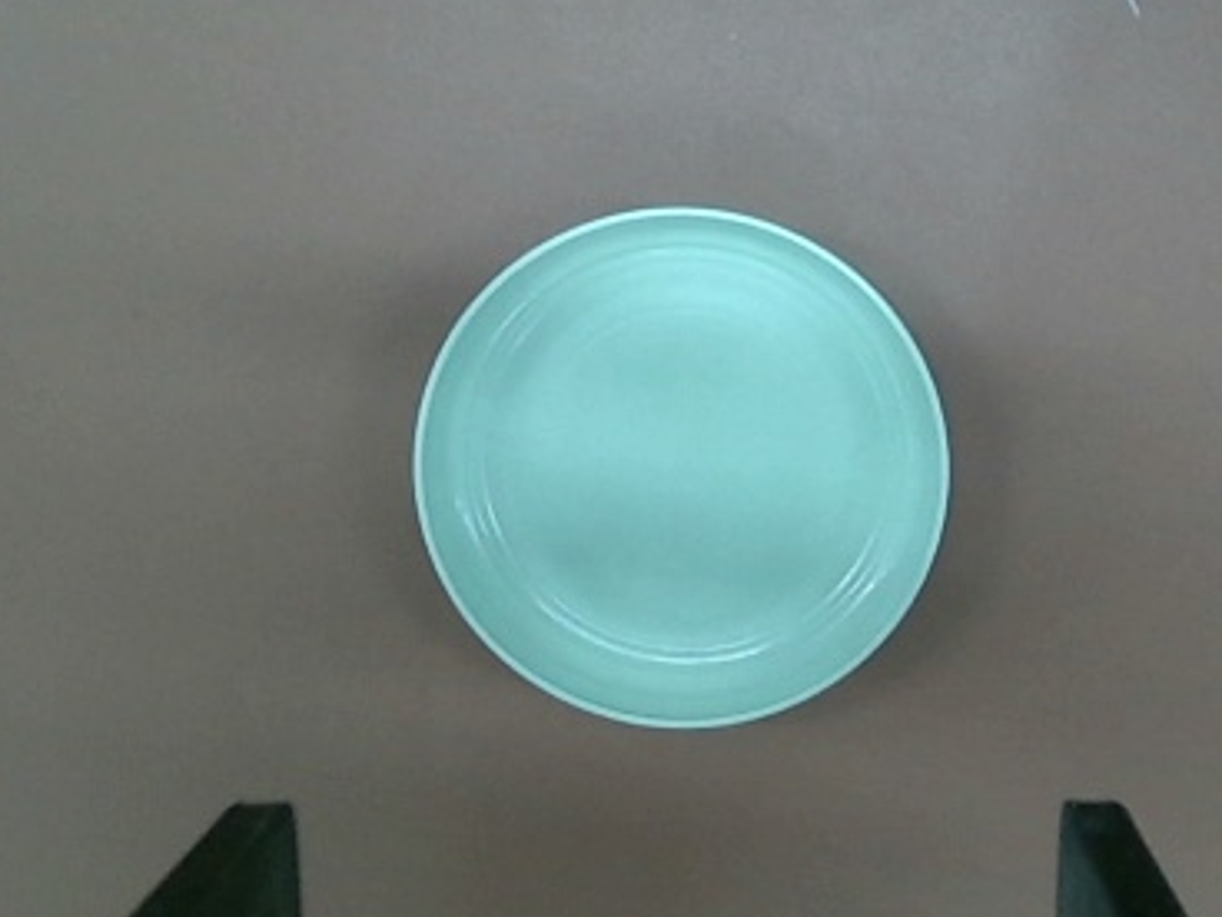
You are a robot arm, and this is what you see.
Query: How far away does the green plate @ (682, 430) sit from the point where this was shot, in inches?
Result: 19.6
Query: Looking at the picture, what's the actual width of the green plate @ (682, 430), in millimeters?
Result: 198
